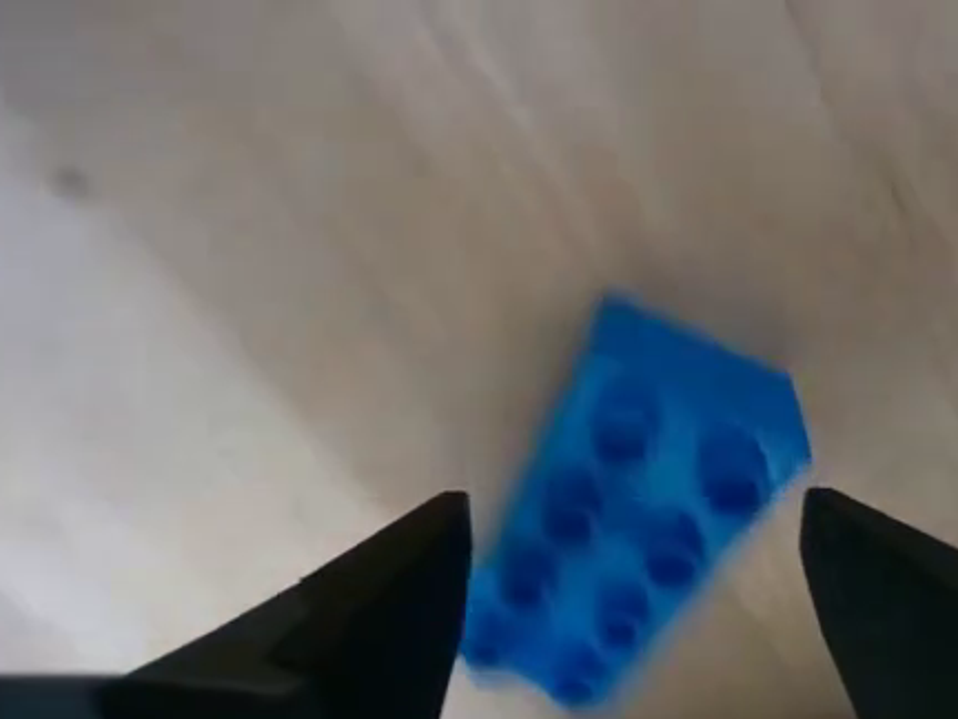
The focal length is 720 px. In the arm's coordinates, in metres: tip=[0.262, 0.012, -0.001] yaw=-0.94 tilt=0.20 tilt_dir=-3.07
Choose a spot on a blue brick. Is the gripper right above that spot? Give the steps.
Blue brick: at (637, 500)
Going straight down, the gripper lands at: (644, 532)
Error right in the picture ≈ -0.002 m
Error up in the picture ≈ 0.013 m
Picture right, in the arm's axes = (cos(yaw), sin(yaw)) = (cos(-0.94), sin(-0.94)) = (0.590, -0.808)
Picture up, in the arm's axes = (-sin(yaw), cos(yaw)) = (0.808, 0.590)
Move = error right * picture right + error up * picture up = -0.002 * (0.590, -0.808) + 0.013 * (0.808, 0.590) = (0.009, 0.009) m
Goal = tip + move = (0.262, 0.012) + (0.009, 0.009) = (0.271, 0.021) m
Distance to move = sqrt(0.009^2 + 0.009^2) = 0.013 m
Lined up (within 0.02 m)? 0.013 < 0.02, so yes
